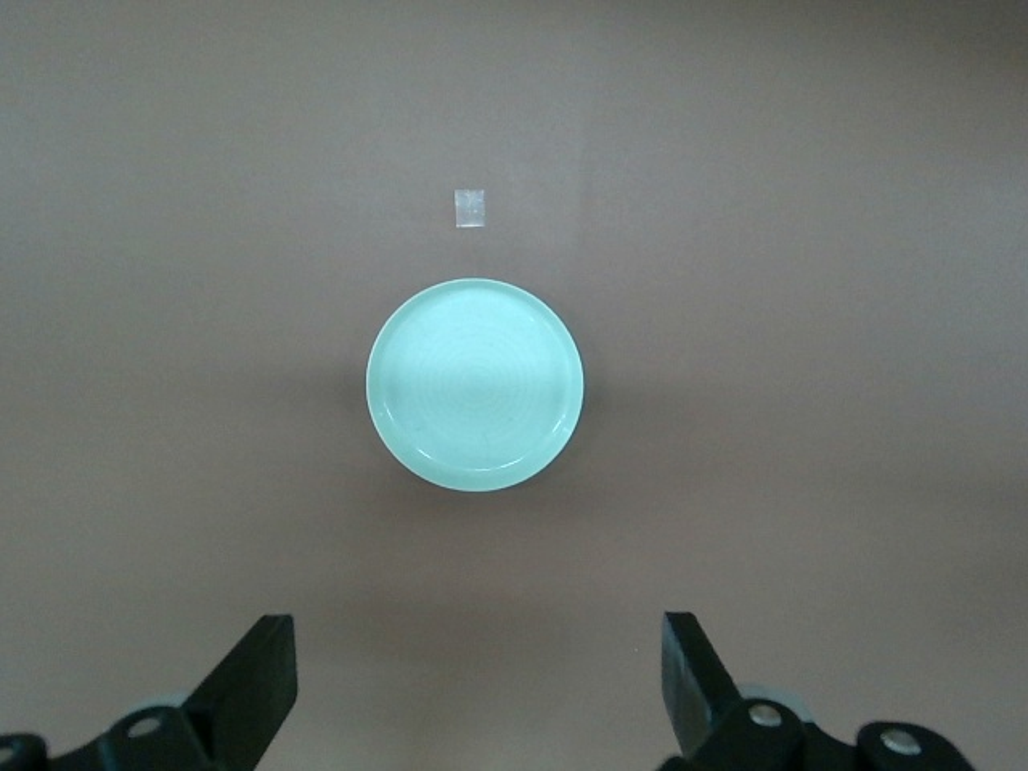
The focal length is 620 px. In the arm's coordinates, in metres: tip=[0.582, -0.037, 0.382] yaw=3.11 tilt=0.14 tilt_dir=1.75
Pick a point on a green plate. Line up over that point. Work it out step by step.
Green plate: pixel (476, 384)
Going straight down, the gripper lands at: (493, 366)
Gap right in the picture ≈ -0.016 m
Gap up in the picture ≈ -0.015 m
Picture right, in the arm's axes = (cos(yaw), sin(yaw)) = (cos(3.11), sin(3.11)) = (-1.000, 0.032)
Picture up, in the arm's axes = (-sin(yaw), cos(yaw)) = (-0.032, -1.000)
Move = gap right · picture right + gap up · picture up = -0.016 · (-1.000, 0.032) + (-0.015) · (-0.032, -1.000) = (0.016, 0.014) m
Goal = tip + move = (0.582, -0.037) + (0.016, 0.014) = (0.598, -0.023) m
Length of the move = √(0.016² + 0.014²) = 0.021 m
Lined up to begin with (within 0.02 m)? 0.021 ≥ 0.02, so no
